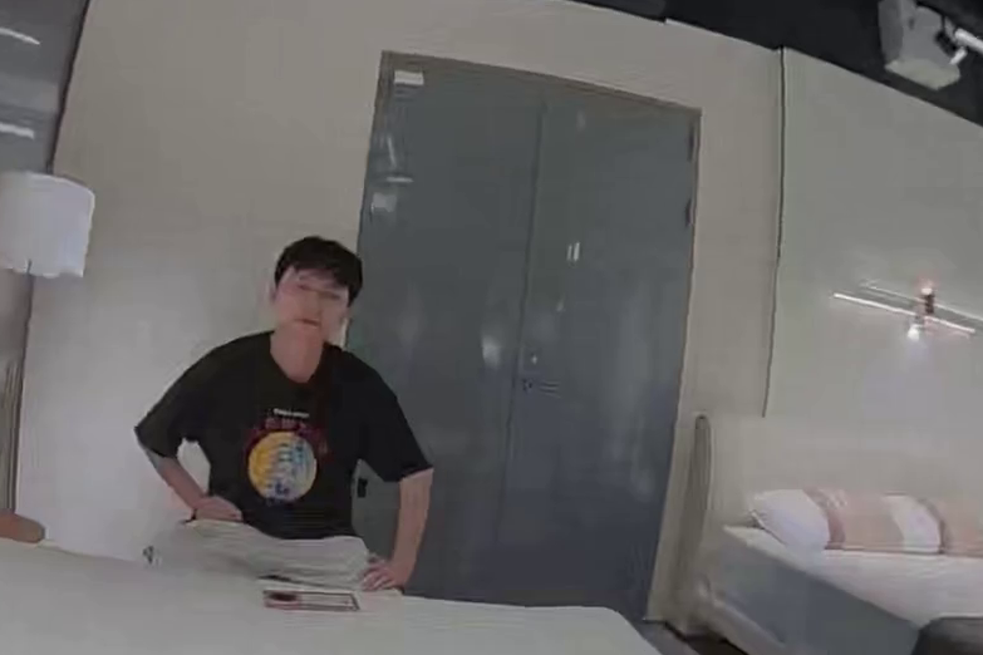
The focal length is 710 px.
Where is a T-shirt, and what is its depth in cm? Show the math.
Pixel: (283, 446)
Edge pixels: (237, 508), (350, 354)
Apparent size = sqrt((350 - 237)**2 + (508 - 354)**2) = 191 px
Physical size ~ 45.2 cm
Distance from the camera = focal length * physical size / apparent size = 710 * 45.2 / 191 = 168.0 cm
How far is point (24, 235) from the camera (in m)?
2.004
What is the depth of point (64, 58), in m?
2.649
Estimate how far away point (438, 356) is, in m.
2.880
